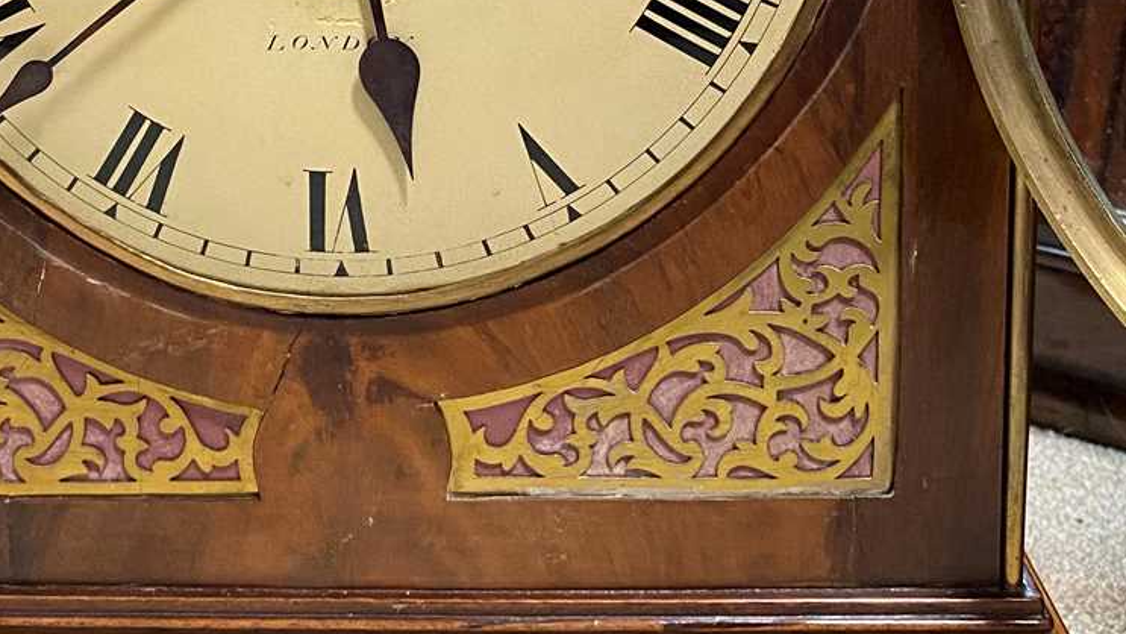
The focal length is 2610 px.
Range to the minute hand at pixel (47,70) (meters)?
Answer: Somewhere near 0.521 m.
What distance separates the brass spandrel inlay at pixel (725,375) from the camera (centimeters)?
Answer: I'd say 53.1 cm.
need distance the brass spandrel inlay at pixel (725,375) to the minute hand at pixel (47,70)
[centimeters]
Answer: roughly 15.1 cm
